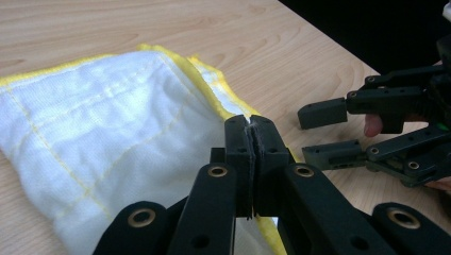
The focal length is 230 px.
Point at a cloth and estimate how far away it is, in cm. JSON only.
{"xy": [105, 122], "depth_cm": 15.8}
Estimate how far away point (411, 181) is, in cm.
14.4
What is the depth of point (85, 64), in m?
0.18
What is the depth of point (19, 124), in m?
0.14
